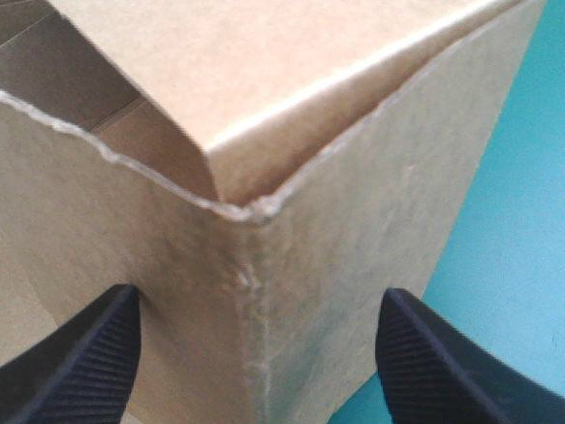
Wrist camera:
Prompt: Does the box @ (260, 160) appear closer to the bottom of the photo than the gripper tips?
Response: No.

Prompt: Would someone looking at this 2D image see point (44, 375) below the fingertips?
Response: Yes.

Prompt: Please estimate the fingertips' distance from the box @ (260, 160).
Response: Roughly 2.0 in.

